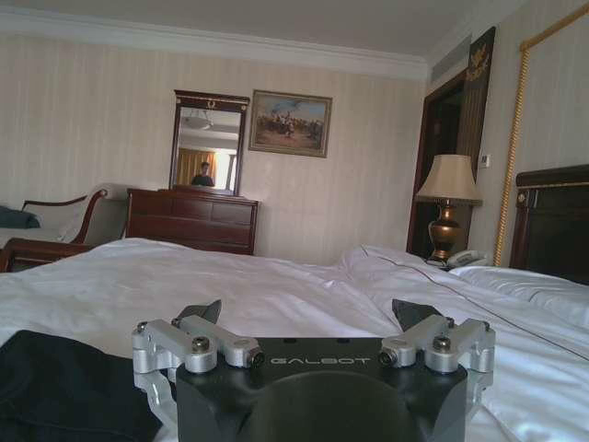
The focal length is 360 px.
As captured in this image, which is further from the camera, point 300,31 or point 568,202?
point 300,31

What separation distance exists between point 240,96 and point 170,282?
2.916 m

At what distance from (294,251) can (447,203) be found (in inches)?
66.70

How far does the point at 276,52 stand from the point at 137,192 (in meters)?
1.920

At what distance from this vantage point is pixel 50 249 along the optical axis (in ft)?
5.564

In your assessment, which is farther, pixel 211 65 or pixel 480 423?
pixel 211 65

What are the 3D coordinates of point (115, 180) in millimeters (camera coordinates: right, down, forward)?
(-1749, -433, 3586)

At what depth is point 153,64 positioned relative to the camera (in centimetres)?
353.4

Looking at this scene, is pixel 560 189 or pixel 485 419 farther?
pixel 560 189

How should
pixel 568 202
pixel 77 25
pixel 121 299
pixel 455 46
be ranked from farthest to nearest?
1. pixel 77 25
2. pixel 455 46
3. pixel 568 202
4. pixel 121 299

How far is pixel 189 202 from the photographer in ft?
10.435

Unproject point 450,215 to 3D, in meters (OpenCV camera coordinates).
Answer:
(1.088, -0.056, 2.443)

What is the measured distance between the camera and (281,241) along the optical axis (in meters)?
3.692

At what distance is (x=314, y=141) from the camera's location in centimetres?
364.2

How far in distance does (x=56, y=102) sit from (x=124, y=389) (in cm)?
396.4

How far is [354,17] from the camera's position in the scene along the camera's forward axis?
299.5 cm

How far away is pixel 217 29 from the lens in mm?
3426

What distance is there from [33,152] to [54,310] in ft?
11.786

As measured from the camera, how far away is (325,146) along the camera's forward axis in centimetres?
365.1

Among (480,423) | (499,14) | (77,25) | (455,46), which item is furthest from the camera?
(77,25)

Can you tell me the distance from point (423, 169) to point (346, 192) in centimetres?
80.3

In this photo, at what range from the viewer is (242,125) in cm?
357.0

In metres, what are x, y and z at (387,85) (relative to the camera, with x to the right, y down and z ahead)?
(0.991, -1.415, 3.652)
